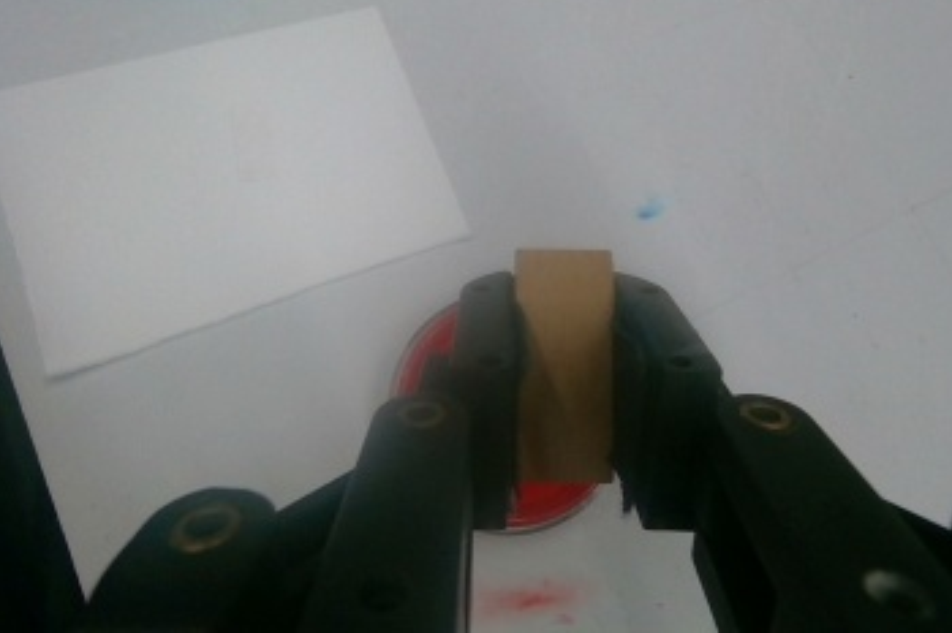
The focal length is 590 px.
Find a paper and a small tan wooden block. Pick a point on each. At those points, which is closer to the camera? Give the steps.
Paper: pixel (218, 172), depth ~ 21.1 cm
Small tan wooden block: pixel (561, 338), depth ~ 9.4 cm
Comparison: 9.4 < 21.1
Closer: small tan wooden block
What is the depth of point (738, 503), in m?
0.064
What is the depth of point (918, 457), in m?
0.233
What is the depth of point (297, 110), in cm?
22.2
